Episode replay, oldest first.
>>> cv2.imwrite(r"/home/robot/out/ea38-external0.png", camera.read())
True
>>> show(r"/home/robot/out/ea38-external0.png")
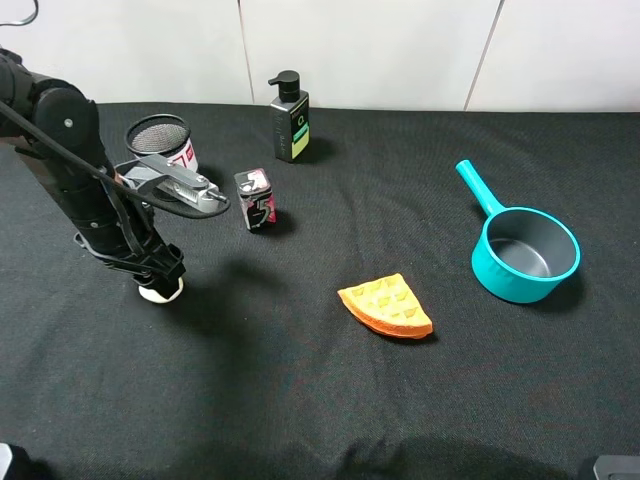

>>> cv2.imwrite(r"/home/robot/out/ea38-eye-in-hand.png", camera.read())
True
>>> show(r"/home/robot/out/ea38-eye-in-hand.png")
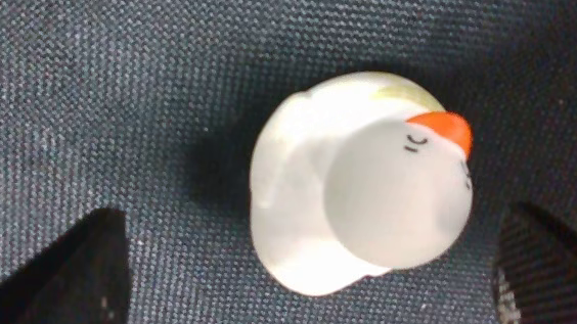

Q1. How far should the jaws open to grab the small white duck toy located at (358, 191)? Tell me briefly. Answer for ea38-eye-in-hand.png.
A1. I'd put it at 1.8 inches.

